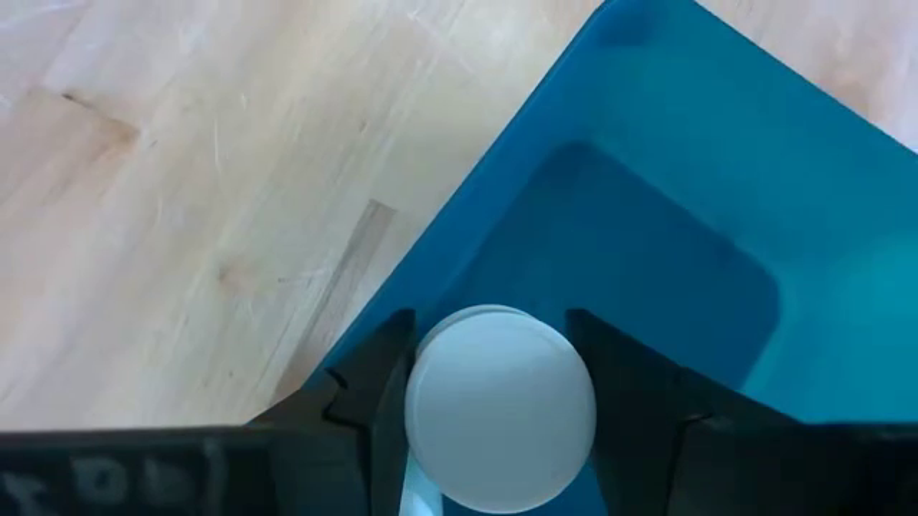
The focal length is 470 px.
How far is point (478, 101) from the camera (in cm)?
18.2
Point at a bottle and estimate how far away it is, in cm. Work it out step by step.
Position in the image: (499, 409)
Opposite edges: (405, 407), (594, 418)
Apparent size = √((594 - 405)² + (418 - 407)²) = 189 px
Physical size ≈ 3.2 cm
Distance from the camera = focal length · physical size / apparent size = 470 · 3.2 / 189 = 8.0 cm
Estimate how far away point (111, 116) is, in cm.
17.4
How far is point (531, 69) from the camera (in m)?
0.19
